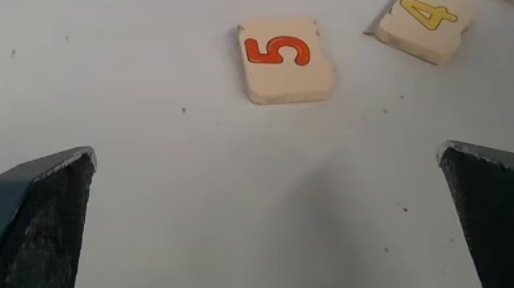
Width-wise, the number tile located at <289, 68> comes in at 2.7cm.
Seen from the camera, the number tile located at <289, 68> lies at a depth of 16.5cm.
